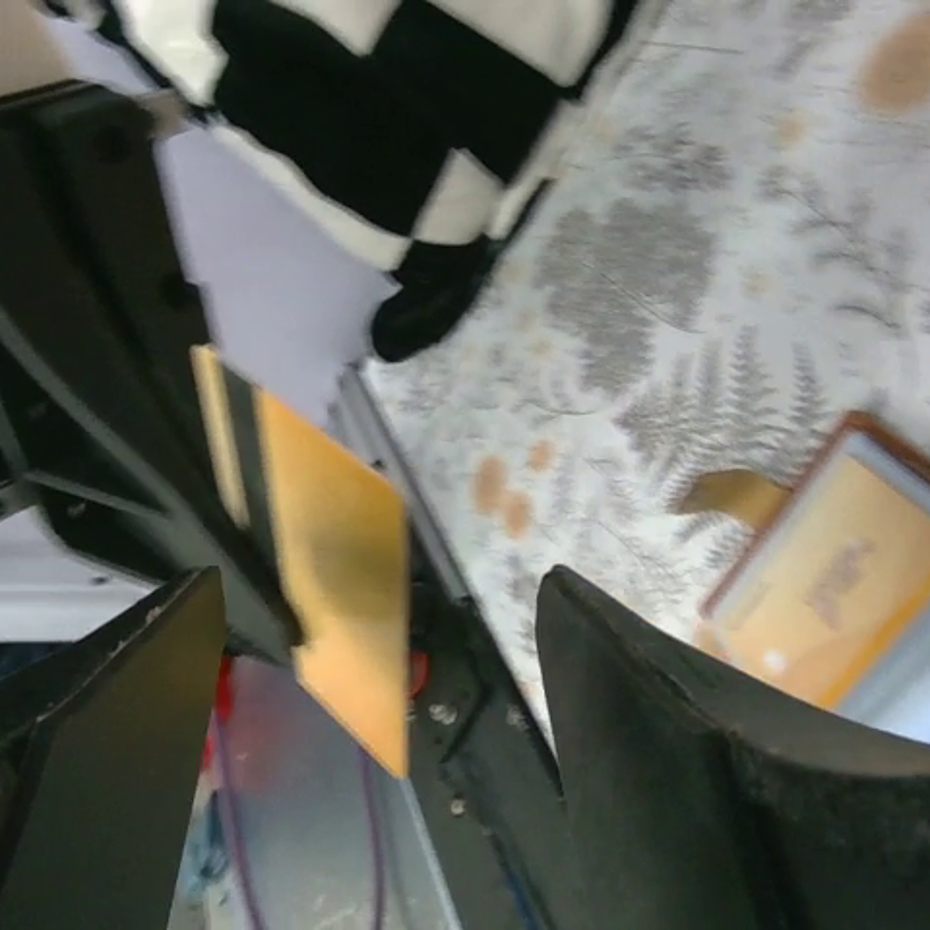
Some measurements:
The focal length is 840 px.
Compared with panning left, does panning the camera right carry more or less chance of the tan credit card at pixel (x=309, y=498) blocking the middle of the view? less
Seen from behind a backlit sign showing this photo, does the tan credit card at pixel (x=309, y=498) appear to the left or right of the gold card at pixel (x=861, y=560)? right
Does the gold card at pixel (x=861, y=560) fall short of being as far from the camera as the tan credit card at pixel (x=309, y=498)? no
